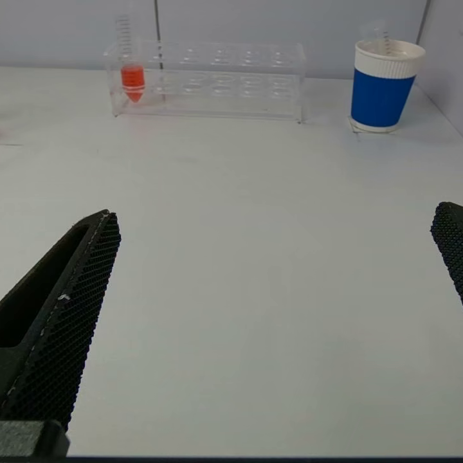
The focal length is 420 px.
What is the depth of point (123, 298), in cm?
28.6
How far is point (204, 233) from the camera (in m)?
0.34
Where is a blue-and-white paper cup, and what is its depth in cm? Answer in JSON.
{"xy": [384, 71], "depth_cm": 45.2}
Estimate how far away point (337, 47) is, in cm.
64.6
